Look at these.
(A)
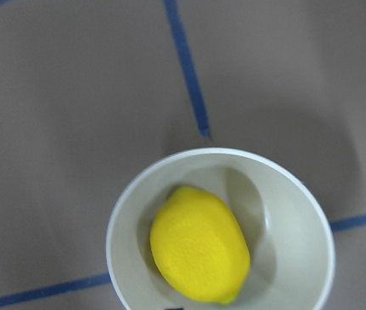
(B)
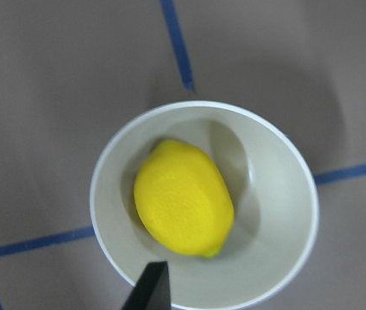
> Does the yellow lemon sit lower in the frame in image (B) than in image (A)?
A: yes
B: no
B: no
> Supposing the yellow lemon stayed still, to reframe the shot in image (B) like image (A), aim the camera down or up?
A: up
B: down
A: up
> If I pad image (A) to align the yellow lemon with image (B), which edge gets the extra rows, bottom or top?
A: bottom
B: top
A: bottom
